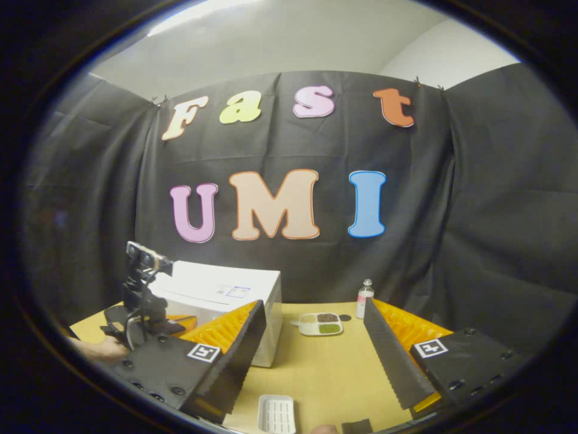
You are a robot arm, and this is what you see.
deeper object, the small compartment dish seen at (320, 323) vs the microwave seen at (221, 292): small compartment dish
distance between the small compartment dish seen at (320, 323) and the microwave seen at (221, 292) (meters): 0.409
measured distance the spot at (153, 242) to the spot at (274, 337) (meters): 0.853
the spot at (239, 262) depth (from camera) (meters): 0.824
